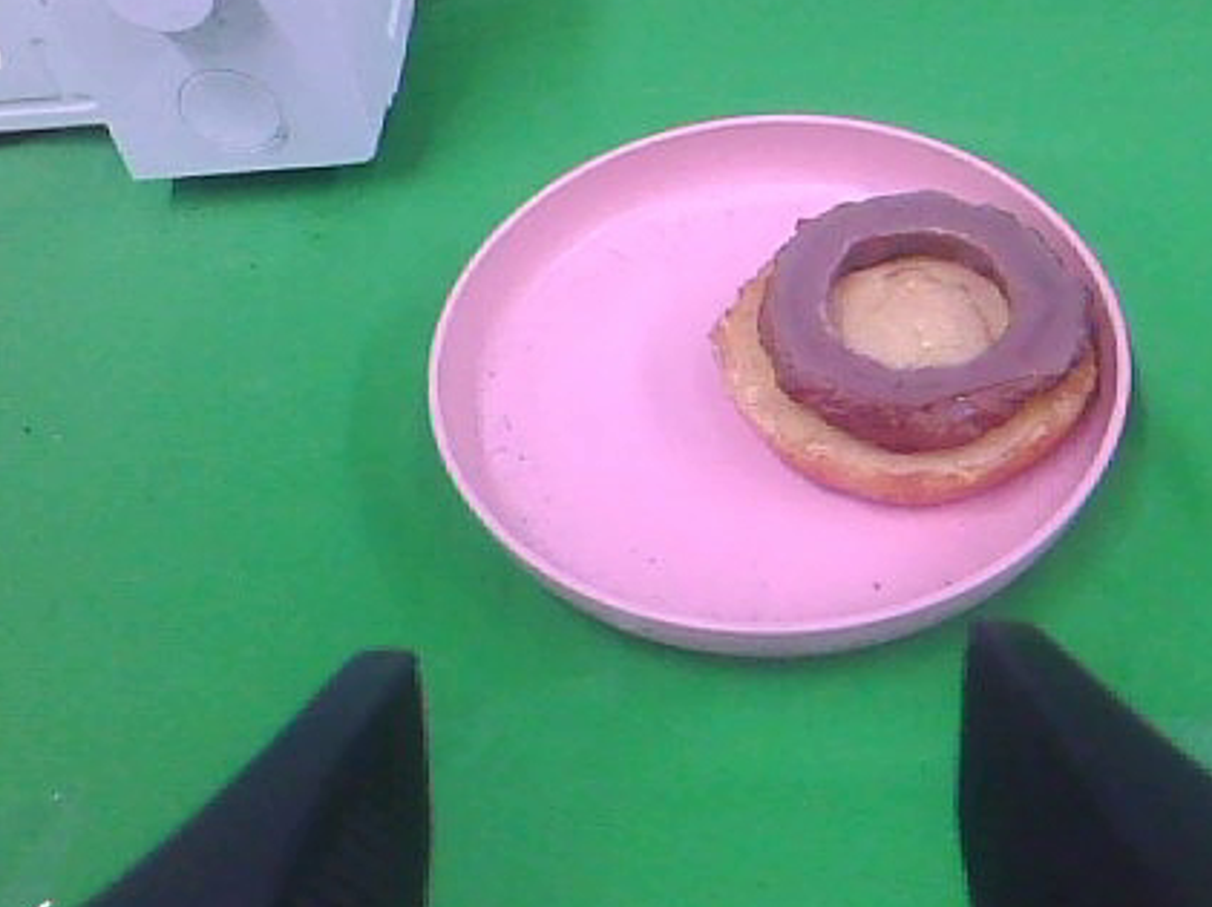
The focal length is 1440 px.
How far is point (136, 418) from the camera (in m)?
0.49
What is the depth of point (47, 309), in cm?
52.2
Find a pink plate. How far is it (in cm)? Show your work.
Position in the image: (597, 444)
Endpoints: (430, 385), (1127, 385)
Apparent size = 1127 - 430 = 697 px
Physical size ≈ 21.2 cm
Depth = focal length · physical size / apparent size = 1440 · 21.2 / 697 = 43.8 cm
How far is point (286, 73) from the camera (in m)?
0.49
